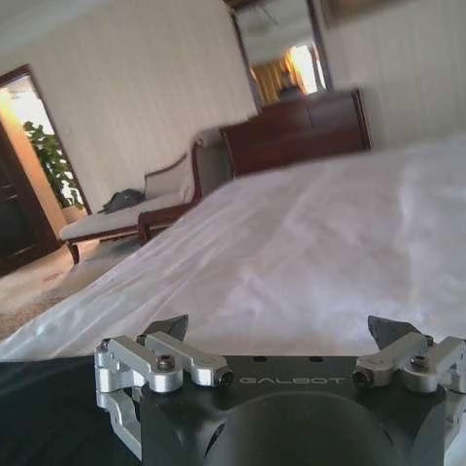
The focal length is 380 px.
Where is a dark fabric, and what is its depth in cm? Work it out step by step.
Position in the image: (127, 198)
Edges: (104, 205), (143, 193)
Apparent size = √((143 - 104)² + (205 - 193)²) = 41 px
Physical size ≈ 43.4 cm
Depth = focal length × physical size / apparent size = 380 × 43.4 / 41 = 402.2 cm
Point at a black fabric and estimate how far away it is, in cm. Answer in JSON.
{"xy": [22, 413], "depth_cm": 42.2}
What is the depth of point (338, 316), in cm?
48.6
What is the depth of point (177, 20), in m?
3.437
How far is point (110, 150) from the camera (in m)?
4.153
